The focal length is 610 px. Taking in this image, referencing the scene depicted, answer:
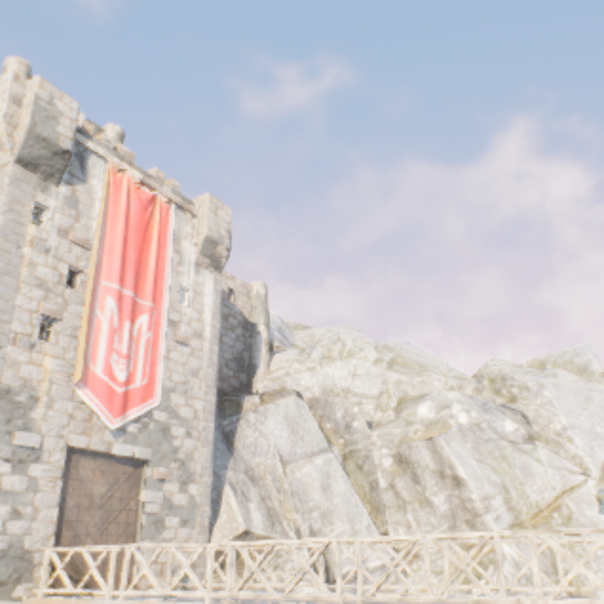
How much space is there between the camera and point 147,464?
1957 cm

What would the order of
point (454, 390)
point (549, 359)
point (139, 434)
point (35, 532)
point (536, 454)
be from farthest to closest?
point (549, 359) → point (454, 390) → point (536, 454) → point (139, 434) → point (35, 532)

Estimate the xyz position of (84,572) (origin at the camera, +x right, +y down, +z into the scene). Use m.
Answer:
(-6.14, 7.74, 17.03)

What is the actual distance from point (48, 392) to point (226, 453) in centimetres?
939

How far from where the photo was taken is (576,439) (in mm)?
27931

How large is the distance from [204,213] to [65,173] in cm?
600

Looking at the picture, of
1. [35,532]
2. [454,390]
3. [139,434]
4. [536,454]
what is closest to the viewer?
[35,532]

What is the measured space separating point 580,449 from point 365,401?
10435mm

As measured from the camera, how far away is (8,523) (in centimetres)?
1545

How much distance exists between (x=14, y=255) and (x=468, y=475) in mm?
20050

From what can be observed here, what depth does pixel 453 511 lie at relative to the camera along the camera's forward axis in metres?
25.8

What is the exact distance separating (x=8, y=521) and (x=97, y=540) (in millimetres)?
2985

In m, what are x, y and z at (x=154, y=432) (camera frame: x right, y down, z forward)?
(-4.86, 4.40, 20.15)

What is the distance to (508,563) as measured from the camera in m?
23.6

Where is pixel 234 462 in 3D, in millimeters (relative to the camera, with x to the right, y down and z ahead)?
(-2734, 6685, 24721)

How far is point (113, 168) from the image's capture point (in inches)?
836

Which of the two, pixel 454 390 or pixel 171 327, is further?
pixel 454 390

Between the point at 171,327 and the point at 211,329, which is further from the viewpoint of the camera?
the point at 211,329

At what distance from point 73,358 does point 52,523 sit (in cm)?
470

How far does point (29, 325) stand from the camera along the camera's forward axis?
17.3 m

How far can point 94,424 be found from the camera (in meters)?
18.3

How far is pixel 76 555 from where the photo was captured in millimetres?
16978

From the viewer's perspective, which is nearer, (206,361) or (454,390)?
(206,361)
